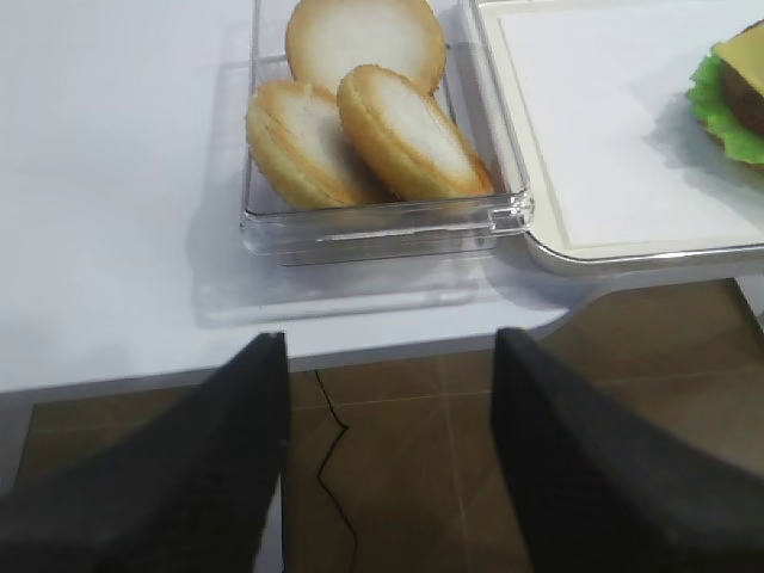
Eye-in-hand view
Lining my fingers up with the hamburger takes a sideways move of 7.5 in right.
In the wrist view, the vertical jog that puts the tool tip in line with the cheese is 2.3 in up.
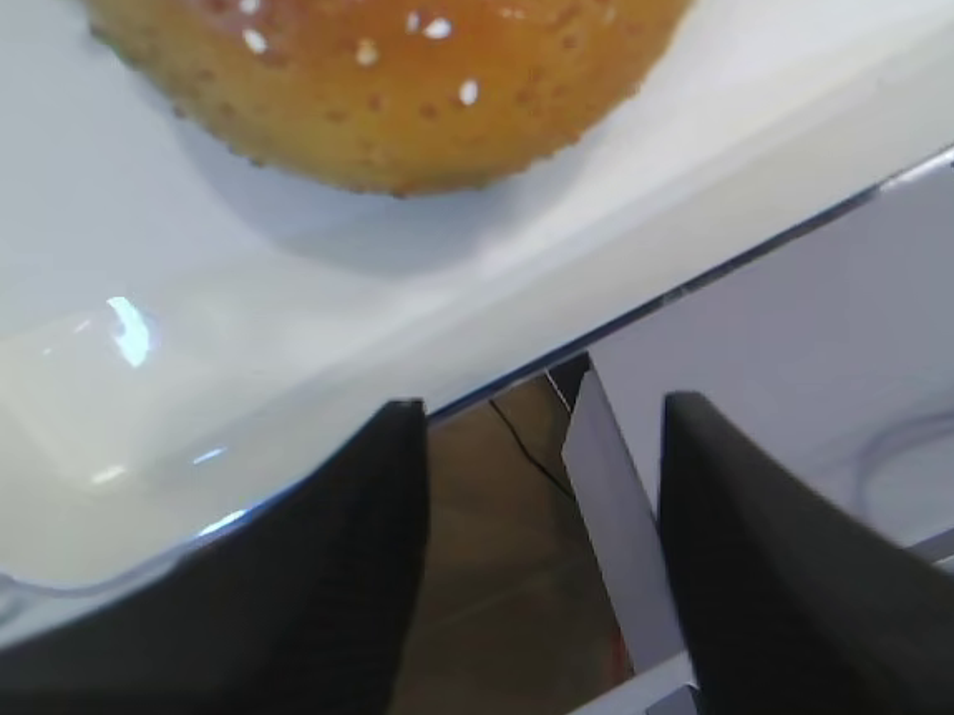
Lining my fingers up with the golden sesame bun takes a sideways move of 0.8 in left.
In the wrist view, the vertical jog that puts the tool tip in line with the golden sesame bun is 2.4 in up.
